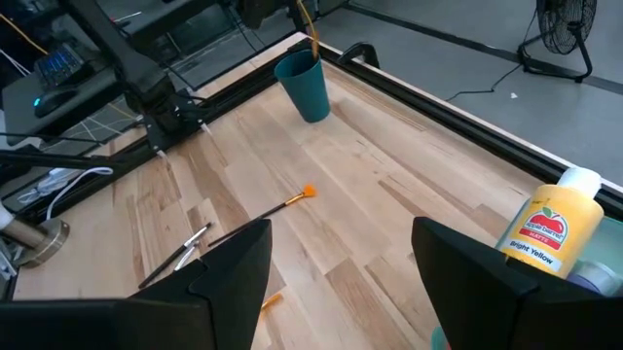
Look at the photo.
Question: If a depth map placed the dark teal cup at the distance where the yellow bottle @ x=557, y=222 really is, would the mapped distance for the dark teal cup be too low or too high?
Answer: too low

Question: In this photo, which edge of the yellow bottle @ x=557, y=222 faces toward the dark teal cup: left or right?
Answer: left

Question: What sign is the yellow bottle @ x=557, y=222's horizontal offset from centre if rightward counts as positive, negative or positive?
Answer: positive

